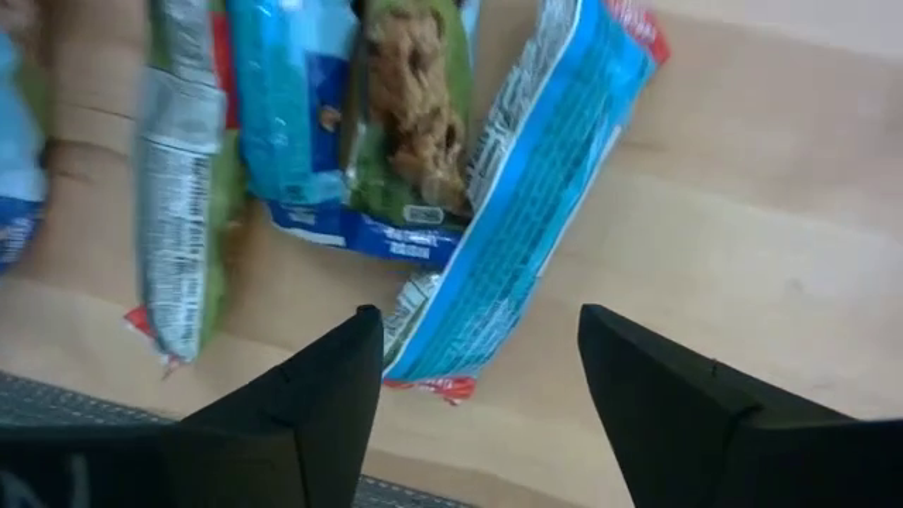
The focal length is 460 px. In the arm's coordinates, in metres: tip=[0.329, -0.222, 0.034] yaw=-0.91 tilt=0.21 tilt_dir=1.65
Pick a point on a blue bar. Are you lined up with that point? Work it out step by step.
Blue bar: pixel (517, 212)
Where the gripper would land: (499, 301)
Gap right in the image: about 0.005 m
Gap up in the image: about 0.026 m
Image right, in the arm's axes = (cos(yaw), sin(yaw)) = (cos(-0.91), sin(-0.91)) = (0.614, -0.790)
Image up, in the arm's axes = (-sin(yaw), cos(yaw)) = (0.790, 0.614)
Move = gap right * image right + gap up * image up = 0.005 * (0.614, -0.790) + 0.026 * (0.790, 0.614) = (0.024, 0.012) m
Target = tip + move = (0.329, -0.222) + (0.024, 0.012) = (0.353, -0.210) m
Length of the move = sqrt(0.024^2 + 0.012^2) = 0.027 m
Lined up (within 0.02 m)? 0.027 >= 0.02, so no
